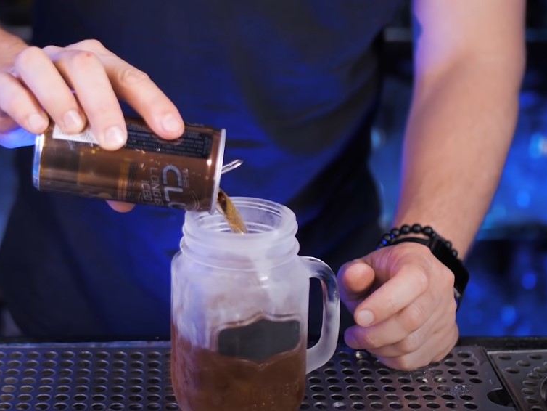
Next: depth of the black beaded bracelet at <434, 248> minus depth of the tilted can at <134, 167>. Give it in millimeters. Leave out the unit.
Answer:
157
Give the depth of the spot at pixel <435, 287> relative to the camera. Give it in millimeters. Leave out the unit.
Answer:
824
Tell me how far into the scene the spot at pixel <347, 64> sits, measured from the camera. Give it in millimeters. Leave out the unit.
Answer:
1023
Quick one: depth of the spot at pixel <466, 214> in millimeters? Leave out the unit.
Answer:
959
The spot at pixel <240, 46> — depth in millimeters? Leave out the unit.
Answer:
992
